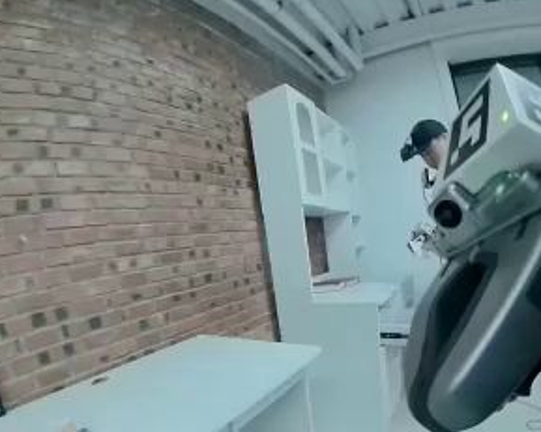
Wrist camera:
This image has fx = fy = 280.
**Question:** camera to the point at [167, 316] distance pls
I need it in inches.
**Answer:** 41.7 in.

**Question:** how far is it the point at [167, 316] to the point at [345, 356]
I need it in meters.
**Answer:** 0.866 m.

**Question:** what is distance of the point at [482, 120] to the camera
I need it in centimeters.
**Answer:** 13.5 cm.

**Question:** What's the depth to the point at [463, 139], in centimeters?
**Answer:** 15.6 cm.

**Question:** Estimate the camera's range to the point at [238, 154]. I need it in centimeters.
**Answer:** 162.6 cm.

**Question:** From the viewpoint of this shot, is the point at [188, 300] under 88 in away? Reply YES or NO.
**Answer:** YES.

